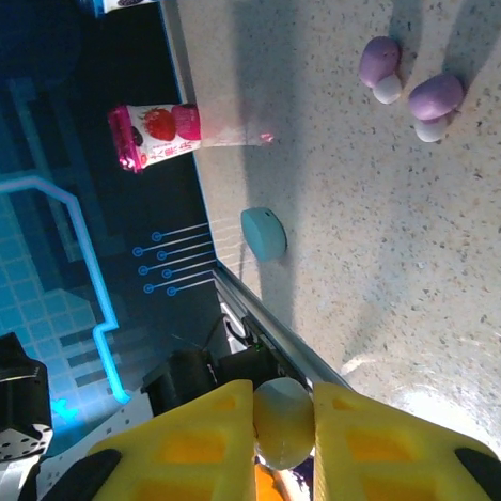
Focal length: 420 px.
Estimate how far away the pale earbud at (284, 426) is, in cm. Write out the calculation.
True size ≈ 1.9 cm
Opposite edges: (284, 377), (284, 469)
Apparent size = 469 - 377 = 92 px
Distance from the camera = focal length × true size / apparent size = 420 × 1.9 / 92 = 8.7 cm
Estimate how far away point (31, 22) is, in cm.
62.6
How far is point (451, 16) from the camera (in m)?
0.150
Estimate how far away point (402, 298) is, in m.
0.229
